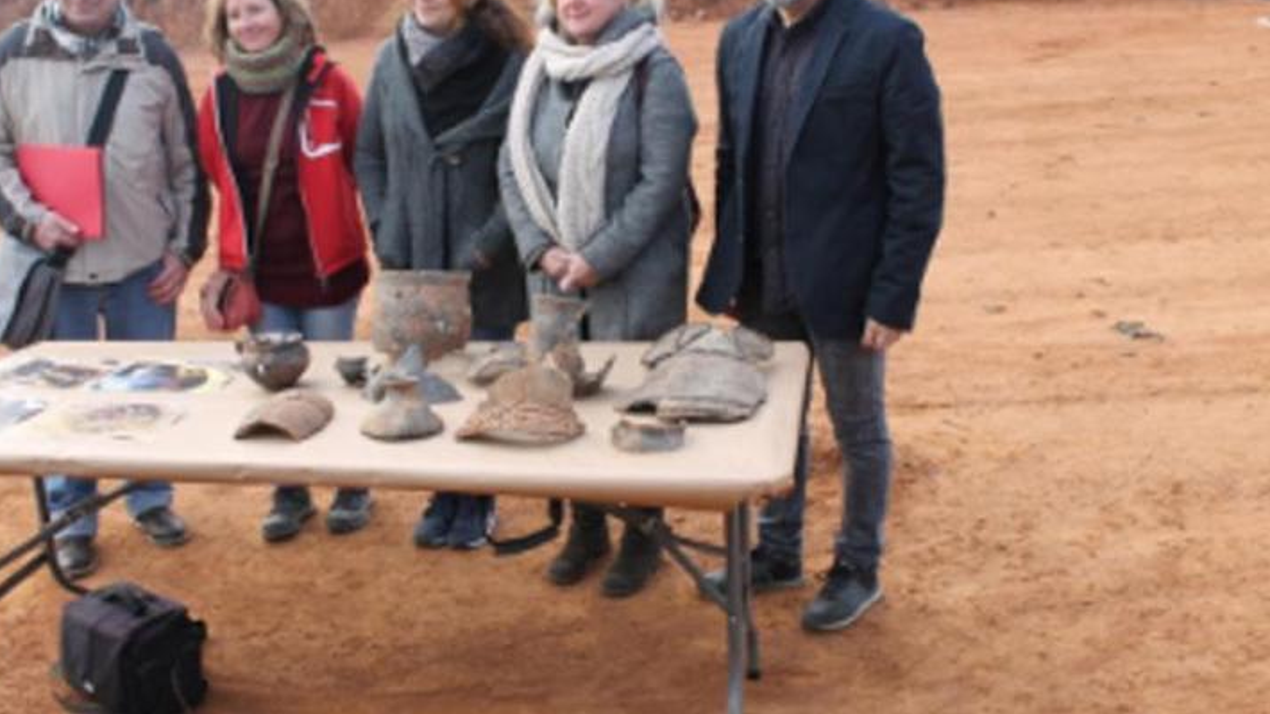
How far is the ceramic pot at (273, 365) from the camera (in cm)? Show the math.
Edges: (239, 361), (310, 361)
True size: about 18.5 cm
Size in pixels = 310 - 239 = 71 px
Focal length: about 1390 px
Distance from the camera = focal length * true size / size in pixels = 1390 * 18.5 / 71 = 362.2 cm
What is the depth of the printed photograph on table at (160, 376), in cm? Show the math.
Edges: (98, 378), (227, 378)
True size: about 35.0 cm
Size in pixels = 227 - 98 = 129 px
Distance from the camera = focal length * true size / size in pixels = 1390 * 35.0 / 129 = 377.1 cm
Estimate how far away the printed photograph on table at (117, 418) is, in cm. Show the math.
Edges: (64, 416), (185, 416)
True size: about 30.0 cm
Size in pixels = 185 - 64 = 121 px
Distance from the camera = focal length * true size / size in pixels = 1390 * 30.0 / 121 = 344.6 cm
